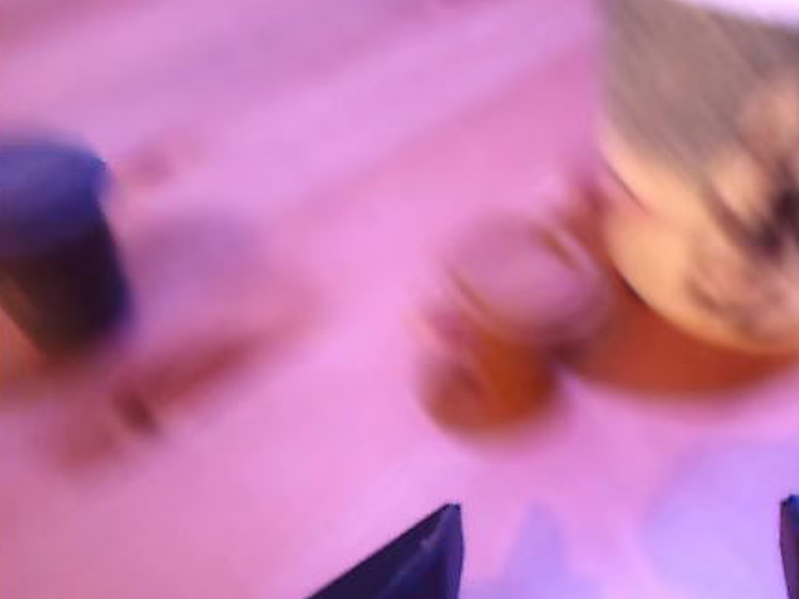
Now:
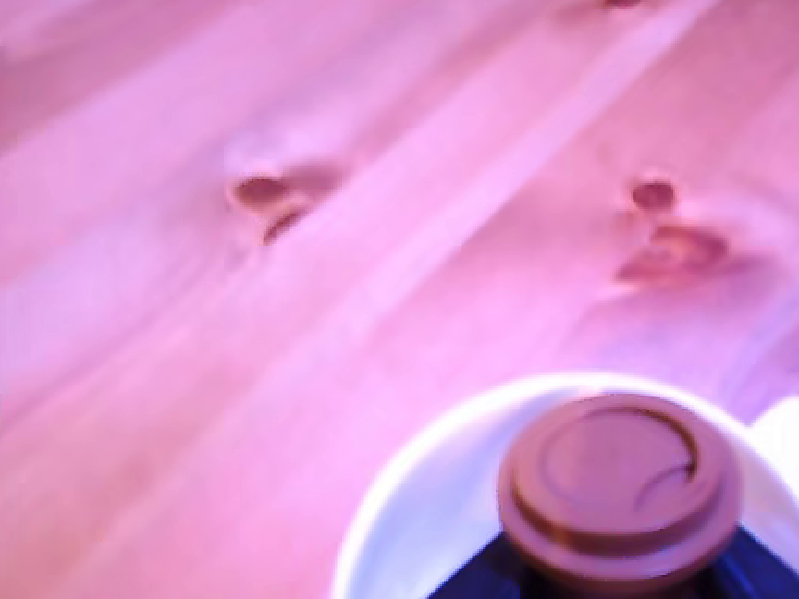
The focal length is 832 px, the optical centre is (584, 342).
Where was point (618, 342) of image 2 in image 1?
hidden
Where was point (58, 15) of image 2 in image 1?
out of view
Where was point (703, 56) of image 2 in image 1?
out of view
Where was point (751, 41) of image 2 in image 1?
out of view
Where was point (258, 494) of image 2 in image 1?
[479, 173]
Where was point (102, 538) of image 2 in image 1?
[353, 192]
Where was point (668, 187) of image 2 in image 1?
hidden
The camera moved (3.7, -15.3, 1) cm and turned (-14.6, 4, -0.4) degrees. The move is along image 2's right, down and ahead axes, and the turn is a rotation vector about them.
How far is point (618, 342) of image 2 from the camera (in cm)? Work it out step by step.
Match in image 1: hidden, so can't triangulate
Estimated depth: about 25.0 cm
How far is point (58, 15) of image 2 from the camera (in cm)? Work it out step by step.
Match in image 1: out of view, so can't triangulate
Estimated depth: about 30.8 cm
